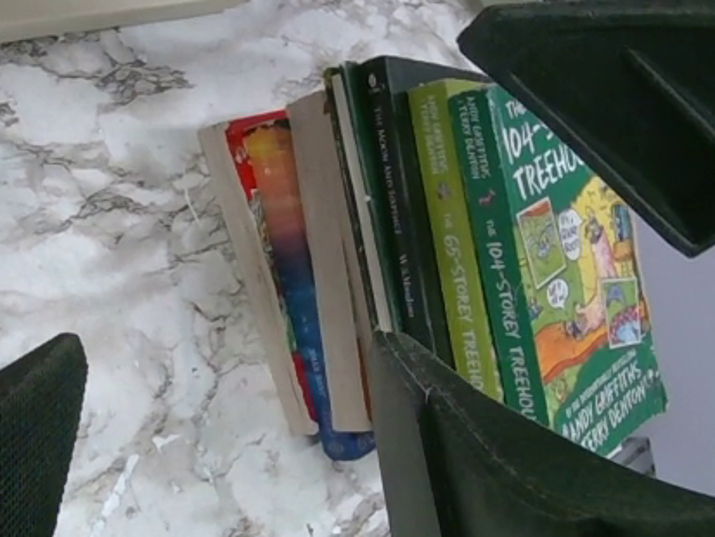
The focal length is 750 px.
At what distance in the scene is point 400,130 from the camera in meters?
0.388

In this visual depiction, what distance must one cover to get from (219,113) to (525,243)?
0.207 metres

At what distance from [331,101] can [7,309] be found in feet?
0.628

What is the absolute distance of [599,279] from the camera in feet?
1.425

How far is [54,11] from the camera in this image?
0.345m

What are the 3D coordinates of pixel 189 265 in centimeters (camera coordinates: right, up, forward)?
(-9.7, 0.2, 42.6)

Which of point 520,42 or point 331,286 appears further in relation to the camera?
point 331,286

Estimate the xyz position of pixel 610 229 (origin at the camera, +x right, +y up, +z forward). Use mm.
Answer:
(143, 23, 449)

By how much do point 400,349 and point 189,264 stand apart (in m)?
0.311

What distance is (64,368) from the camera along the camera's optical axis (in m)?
0.129

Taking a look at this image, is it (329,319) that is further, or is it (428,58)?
(428,58)

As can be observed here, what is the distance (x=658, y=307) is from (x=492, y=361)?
584mm

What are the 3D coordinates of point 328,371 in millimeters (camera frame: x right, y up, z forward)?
(-18, -60, 445)

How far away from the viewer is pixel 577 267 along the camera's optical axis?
0.413m

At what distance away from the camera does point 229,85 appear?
473mm

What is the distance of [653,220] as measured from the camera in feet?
0.639

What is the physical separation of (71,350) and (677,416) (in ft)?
2.900

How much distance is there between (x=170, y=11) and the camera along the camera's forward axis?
0.412 m

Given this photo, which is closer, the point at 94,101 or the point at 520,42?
the point at 520,42

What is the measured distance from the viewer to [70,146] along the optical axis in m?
0.373

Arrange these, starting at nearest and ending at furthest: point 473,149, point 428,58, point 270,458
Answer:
point 473,149, point 270,458, point 428,58

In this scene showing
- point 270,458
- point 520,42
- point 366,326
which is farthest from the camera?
point 270,458

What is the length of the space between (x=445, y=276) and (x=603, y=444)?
0.121m
